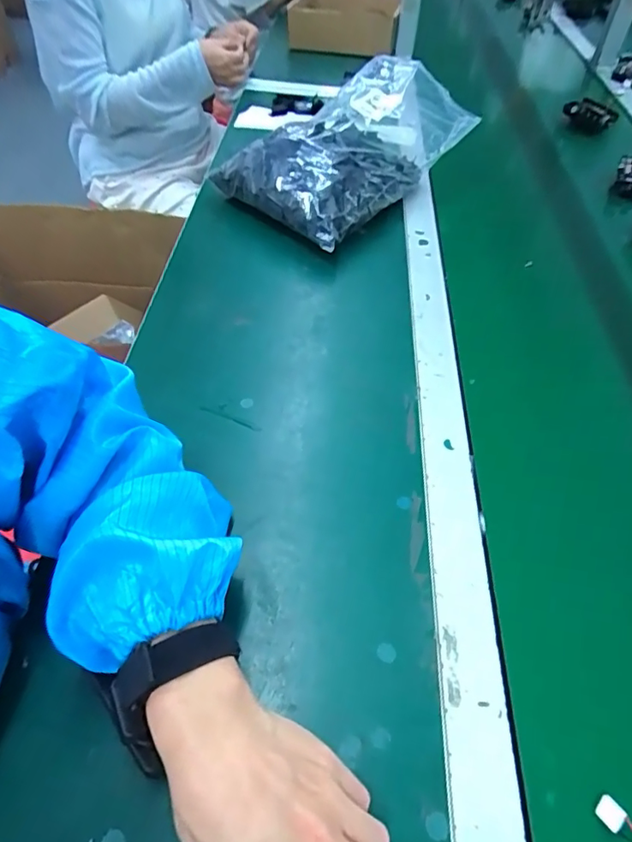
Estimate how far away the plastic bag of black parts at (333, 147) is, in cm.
70.6
